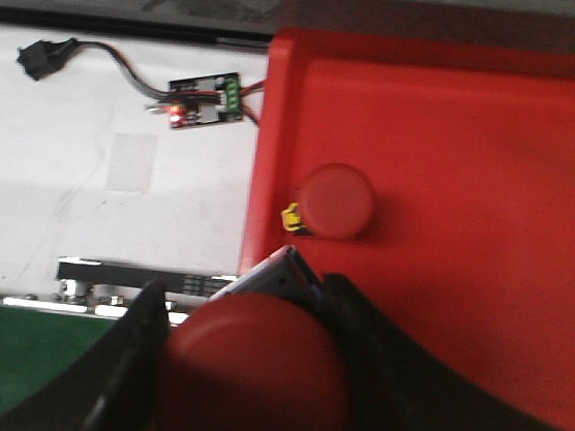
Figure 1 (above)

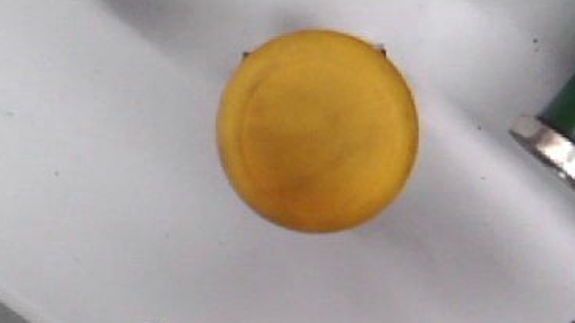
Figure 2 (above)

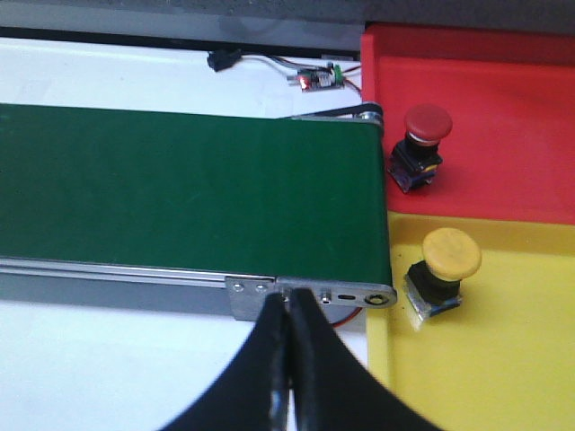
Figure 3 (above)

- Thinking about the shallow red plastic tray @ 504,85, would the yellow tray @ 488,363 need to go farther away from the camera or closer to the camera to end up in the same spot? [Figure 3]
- Farther
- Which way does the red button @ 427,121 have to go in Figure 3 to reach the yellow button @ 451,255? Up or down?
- Down
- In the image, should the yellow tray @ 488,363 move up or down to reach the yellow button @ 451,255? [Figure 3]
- Up
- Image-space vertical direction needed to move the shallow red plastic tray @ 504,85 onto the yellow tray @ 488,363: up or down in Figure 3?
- Down
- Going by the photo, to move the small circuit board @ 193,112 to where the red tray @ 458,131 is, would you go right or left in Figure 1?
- Right
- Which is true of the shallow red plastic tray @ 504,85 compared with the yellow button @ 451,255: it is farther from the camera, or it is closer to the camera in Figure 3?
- Farther
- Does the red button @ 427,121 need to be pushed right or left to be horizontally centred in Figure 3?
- Left
